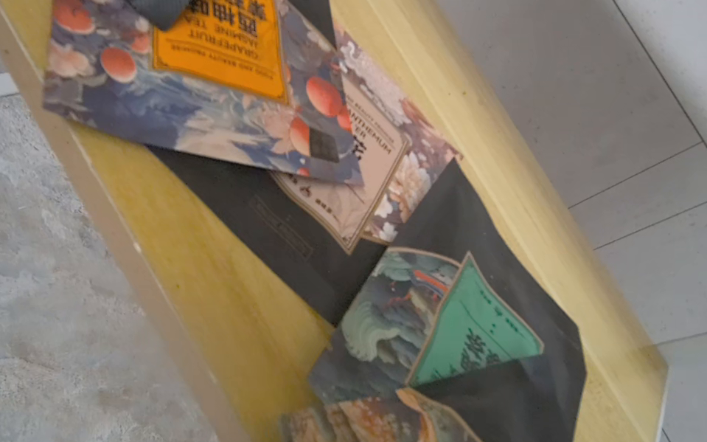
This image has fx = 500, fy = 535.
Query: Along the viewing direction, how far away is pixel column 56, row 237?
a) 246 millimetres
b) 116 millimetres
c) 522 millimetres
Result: a
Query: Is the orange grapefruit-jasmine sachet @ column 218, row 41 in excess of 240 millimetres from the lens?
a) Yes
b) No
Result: b
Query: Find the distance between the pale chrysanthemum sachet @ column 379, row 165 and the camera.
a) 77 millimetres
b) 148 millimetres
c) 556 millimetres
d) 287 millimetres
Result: b
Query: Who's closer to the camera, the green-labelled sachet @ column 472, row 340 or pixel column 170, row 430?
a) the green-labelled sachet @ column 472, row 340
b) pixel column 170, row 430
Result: a
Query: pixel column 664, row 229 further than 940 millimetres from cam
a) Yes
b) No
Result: b
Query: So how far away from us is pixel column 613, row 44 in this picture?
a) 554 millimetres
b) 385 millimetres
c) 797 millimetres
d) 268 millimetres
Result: b
